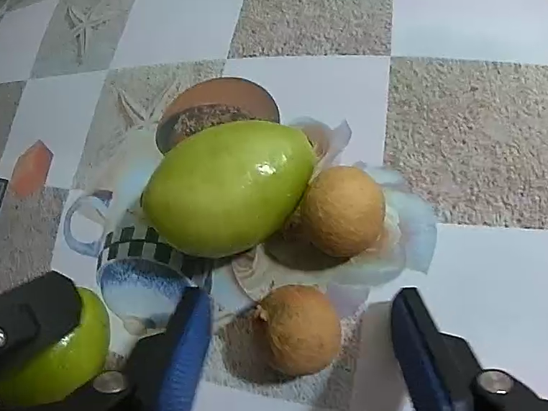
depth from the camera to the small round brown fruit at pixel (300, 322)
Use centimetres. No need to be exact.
The depth is 11 centimetres.
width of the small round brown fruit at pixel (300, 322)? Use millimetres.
About 20 millimetres across.
